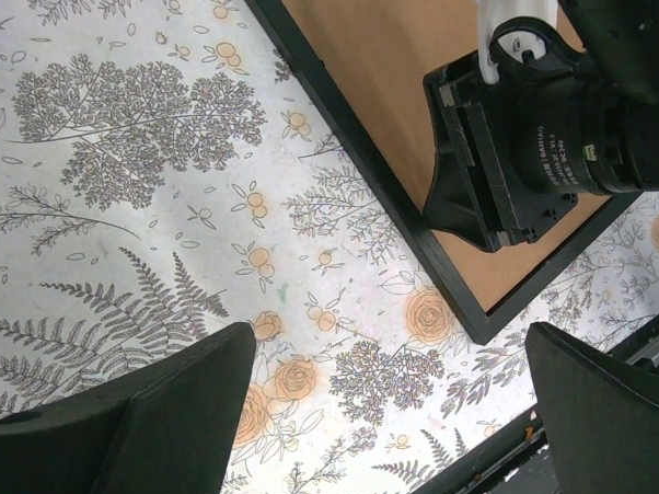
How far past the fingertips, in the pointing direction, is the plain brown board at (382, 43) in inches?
about 9.8 inches
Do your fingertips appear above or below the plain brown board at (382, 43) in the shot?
below
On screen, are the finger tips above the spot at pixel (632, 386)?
yes
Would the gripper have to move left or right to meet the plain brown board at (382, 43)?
left
